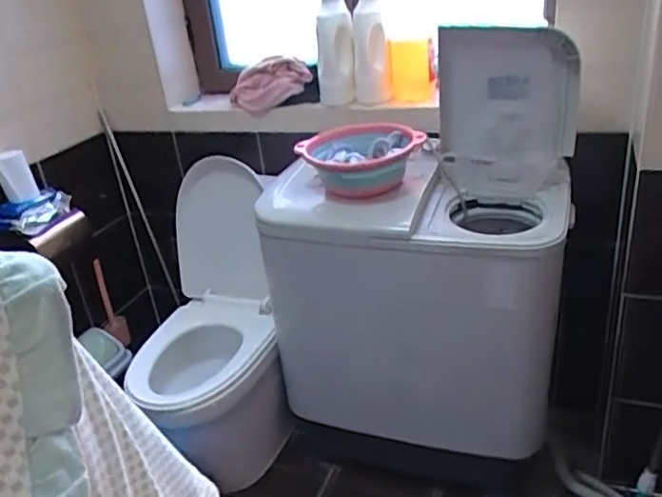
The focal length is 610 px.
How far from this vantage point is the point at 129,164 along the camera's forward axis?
2.090 metres

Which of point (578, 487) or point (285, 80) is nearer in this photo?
point (578, 487)

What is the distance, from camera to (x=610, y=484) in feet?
5.516

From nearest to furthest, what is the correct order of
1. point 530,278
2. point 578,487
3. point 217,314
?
point 530,278 → point 578,487 → point 217,314

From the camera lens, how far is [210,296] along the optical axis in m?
1.980

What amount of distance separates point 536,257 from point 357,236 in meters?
0.405

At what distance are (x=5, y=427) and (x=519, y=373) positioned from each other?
5.670ft

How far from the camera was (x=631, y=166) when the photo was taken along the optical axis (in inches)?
56.85

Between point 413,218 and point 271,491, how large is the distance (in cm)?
106.6

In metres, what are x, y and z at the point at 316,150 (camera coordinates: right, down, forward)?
(-0.040, -0.267, 1.664)

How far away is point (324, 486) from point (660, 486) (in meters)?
0.942

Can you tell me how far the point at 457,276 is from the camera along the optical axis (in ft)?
5.003

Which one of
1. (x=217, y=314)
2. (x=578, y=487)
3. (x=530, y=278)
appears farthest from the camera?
(x=217, y=314)

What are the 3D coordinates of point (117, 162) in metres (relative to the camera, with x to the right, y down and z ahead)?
(-0.741, -0.299, 2.109)

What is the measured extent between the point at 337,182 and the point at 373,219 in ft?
0.429

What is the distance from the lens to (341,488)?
183.4cm

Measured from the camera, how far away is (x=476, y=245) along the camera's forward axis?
1.358m

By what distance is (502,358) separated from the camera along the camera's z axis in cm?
173.3

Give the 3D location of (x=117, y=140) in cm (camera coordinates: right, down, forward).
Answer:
(-73.2, -37.0, 208.4)

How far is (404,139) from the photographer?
1507 millimetres

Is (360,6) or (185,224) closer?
(360,6)

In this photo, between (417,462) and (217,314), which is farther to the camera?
(217,314)

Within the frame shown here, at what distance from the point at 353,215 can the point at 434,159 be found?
39.1 cm
